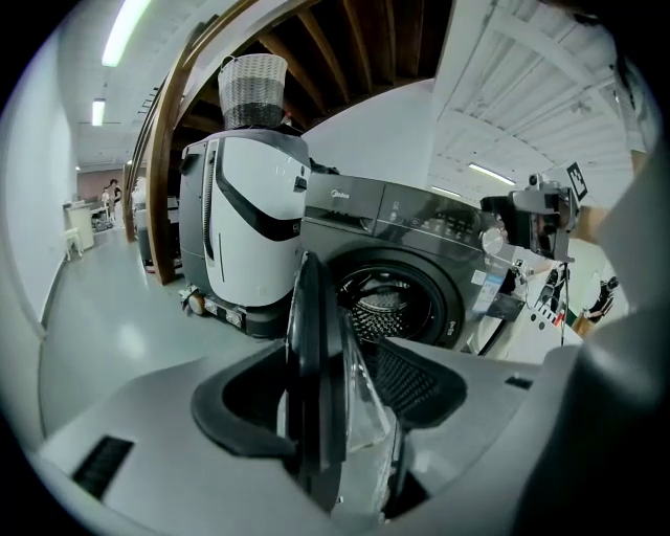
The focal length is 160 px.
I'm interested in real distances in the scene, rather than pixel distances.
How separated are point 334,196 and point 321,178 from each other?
0.06 m

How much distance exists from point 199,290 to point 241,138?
0.92 m

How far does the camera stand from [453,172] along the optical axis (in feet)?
11.67

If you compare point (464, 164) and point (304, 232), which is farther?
point (464, 164)

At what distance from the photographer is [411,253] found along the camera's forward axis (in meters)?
0.36

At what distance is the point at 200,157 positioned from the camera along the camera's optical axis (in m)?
0.53

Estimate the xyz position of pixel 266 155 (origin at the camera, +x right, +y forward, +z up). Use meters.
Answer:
(-0.268, 0.545, 0.447)

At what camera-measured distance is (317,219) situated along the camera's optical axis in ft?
1.38

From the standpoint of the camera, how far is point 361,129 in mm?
1433

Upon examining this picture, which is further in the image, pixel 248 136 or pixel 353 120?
pixel 353 120

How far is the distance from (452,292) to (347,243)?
31.1 centimetres

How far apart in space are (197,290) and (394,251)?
3.836ft

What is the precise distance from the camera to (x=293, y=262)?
32.45 inches

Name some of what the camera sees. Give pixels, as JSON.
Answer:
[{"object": "door", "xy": [312, 355]}]

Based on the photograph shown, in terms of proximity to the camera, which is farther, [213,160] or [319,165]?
[319,165]

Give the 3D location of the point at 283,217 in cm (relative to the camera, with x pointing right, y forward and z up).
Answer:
(-22.7, 70.1, 22.0)

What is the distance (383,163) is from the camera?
1539mm

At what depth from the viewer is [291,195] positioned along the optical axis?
708 mm
